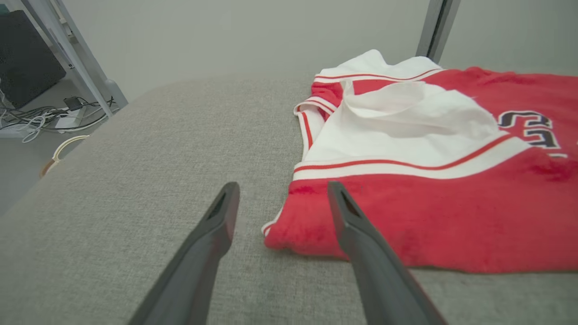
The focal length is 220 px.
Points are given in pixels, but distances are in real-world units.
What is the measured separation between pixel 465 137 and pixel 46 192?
0.357m

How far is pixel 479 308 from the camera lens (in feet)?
0.315

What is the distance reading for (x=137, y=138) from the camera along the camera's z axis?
23.1 cm

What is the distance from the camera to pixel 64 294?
0.406ft

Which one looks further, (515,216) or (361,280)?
(515,216)

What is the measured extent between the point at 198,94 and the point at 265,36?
0.389m

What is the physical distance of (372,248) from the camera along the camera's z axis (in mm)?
68

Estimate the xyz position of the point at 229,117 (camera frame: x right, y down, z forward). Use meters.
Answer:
(-0.062, -0.059, 0.232)

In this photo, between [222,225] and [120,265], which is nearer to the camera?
[222,225]

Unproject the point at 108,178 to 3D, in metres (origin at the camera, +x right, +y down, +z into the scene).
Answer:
(-0.159, 0.004, 0.191)

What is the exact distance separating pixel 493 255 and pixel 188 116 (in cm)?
27.9

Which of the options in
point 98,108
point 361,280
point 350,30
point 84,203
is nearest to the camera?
point 361,280

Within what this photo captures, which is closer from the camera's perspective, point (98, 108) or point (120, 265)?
point (120, 265)

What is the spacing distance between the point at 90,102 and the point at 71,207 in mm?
1285

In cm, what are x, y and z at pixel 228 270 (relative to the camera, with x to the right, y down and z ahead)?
(-3.3, 5.4, 12.1)

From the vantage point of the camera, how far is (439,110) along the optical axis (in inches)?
5.90

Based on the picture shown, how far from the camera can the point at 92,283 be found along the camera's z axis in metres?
0.126

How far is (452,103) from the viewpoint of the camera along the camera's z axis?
14.8 centimetres

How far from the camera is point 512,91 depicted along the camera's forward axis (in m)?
0.208

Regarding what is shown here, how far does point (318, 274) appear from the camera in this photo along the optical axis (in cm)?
11.4

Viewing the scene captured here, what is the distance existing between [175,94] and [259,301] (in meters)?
0.307

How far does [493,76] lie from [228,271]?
12.48 inches

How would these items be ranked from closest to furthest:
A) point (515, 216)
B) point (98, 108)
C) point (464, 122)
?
point (515, 216) → point (464, 122) → point (98, 108)
